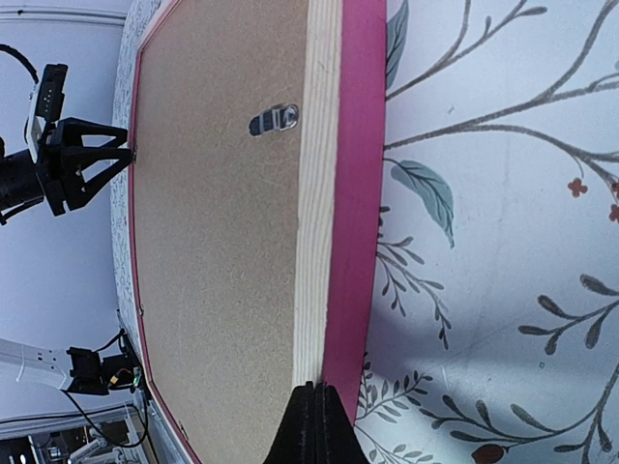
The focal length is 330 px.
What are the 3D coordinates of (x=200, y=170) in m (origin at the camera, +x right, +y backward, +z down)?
(-0.061, -0.174, -0.033)

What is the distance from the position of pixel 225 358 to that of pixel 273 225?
0.09 m

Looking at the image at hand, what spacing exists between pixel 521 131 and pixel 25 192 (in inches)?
15.52

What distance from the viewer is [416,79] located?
8.2 cm

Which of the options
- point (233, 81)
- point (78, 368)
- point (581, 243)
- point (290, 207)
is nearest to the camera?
point (581, 243)

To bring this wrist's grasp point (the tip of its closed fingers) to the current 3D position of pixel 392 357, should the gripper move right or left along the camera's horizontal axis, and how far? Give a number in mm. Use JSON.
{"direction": "right", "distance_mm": 24}

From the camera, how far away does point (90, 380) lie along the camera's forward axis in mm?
465

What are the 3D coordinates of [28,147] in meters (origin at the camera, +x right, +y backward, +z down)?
(-0.277, -0.235, -0.082)

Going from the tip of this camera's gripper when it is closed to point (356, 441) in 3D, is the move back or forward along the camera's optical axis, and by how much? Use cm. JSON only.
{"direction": "back", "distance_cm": 3.0}

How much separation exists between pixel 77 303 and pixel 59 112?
60.2 cm

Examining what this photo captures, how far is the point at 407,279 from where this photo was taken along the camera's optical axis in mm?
90

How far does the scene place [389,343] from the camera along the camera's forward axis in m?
0.10

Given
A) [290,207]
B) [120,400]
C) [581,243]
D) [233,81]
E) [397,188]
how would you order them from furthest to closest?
[120,400] → [233,81] → [290,207] → [397,188] → [581,243]

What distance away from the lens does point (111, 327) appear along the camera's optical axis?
72.3 centimetres

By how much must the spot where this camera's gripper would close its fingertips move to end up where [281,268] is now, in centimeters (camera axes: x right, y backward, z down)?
(-1.2, -2.7, -3.9)

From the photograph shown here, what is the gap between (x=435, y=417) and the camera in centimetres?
8.4

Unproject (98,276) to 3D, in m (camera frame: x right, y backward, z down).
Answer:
(-0.520, -0.688, 0.112)

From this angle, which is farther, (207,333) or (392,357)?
(207,333)

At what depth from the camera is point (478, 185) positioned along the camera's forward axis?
0.237 ft

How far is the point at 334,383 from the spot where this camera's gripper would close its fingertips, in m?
0.008

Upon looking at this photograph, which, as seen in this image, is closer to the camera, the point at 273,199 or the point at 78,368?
the point at 273,199

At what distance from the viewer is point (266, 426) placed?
0.471 ft

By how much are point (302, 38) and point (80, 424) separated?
1008 mm

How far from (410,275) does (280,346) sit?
2.47 inches

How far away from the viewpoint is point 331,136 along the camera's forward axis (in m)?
0.08

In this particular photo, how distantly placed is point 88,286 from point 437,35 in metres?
0.85

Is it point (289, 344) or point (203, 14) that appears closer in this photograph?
point (289, 344)
